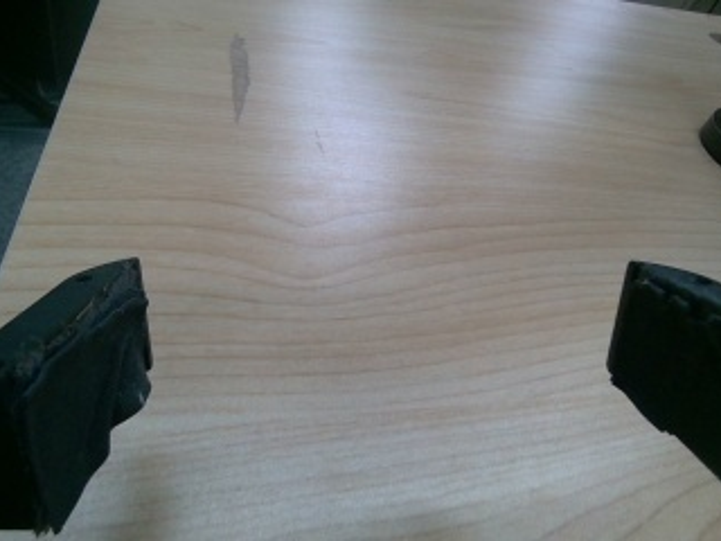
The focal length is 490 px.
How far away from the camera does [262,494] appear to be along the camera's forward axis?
4.28 inches

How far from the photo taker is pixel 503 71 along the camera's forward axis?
315mm

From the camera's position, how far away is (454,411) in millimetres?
136

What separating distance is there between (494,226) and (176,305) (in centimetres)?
12.5

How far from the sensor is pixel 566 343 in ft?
0.54

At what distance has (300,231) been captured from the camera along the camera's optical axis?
0.17m

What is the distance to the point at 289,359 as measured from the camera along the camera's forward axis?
134mm

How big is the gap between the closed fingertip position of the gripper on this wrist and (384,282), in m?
0.05

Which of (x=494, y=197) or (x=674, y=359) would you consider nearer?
(x=674, y=359)

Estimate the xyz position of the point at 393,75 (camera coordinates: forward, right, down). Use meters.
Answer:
(0.274, 0.018, -0.109)

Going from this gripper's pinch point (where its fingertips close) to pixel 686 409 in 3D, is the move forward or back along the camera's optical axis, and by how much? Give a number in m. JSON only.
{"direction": "back", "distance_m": 0.034}

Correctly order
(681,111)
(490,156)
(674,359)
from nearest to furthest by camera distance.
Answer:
(674,359) < (490,156) < (681,111)

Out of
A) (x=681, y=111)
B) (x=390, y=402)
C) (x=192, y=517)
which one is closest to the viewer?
(x=192, y=517)

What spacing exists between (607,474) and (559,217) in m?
0.11

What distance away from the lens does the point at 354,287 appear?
15.9 centimetres

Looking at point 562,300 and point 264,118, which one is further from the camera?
point 264,118

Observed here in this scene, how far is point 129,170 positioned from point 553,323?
0.16 m

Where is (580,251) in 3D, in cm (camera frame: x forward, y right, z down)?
(20.0, 8.7, -0.8)

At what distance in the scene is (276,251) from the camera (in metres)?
0.16

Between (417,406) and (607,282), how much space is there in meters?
0.10

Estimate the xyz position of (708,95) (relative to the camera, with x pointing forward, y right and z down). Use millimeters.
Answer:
(366, 249, -126)

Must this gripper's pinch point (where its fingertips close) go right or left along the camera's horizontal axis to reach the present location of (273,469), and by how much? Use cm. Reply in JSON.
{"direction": "left", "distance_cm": 2.3}

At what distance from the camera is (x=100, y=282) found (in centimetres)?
7.7

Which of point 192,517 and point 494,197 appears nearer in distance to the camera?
point 192,517

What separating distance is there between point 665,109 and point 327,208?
0.27 metres

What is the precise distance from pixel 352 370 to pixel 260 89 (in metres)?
0.16

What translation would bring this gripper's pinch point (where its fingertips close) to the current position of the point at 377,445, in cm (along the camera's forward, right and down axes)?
(1.1, 0.1, 3.8)
